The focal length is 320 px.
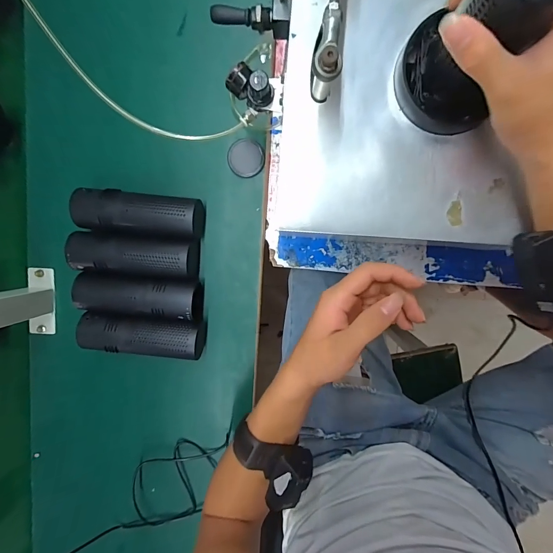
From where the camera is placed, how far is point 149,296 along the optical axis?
417 millimetres

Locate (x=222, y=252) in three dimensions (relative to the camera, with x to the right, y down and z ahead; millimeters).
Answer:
(-78, -35, 464)

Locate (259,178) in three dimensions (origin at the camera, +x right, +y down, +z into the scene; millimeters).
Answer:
(-25, -140, 451)

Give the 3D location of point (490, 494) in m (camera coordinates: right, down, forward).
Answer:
(0.271, 0.276, 0.400)

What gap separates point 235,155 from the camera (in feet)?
1.451

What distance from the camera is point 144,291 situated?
16.47 inches

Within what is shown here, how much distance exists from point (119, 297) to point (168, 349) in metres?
0.095

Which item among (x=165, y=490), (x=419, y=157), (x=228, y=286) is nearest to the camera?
(x=419, y=157)

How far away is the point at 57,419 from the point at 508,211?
70.0 cm

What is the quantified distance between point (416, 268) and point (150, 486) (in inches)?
21.11

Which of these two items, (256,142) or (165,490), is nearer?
(256,142)

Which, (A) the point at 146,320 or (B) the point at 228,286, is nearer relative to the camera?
(A) the point at 146,320

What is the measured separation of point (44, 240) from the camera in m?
0.459

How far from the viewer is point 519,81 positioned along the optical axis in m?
0.212

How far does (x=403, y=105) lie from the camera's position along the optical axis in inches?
11.61

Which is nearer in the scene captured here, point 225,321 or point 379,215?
point 379,215

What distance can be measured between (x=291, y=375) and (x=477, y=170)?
0.262 m

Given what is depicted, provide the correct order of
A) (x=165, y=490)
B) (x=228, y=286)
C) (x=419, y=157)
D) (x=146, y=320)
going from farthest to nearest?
(x=165, y=490) > (x=228, y=286) > (x=146, y=320) > (x=419, y=157)

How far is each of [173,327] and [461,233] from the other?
0.354 m

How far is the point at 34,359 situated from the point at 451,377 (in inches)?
27.04

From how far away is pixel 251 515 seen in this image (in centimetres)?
31.5

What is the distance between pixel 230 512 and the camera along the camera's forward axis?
1.042 ft

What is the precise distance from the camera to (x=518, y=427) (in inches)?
16.22
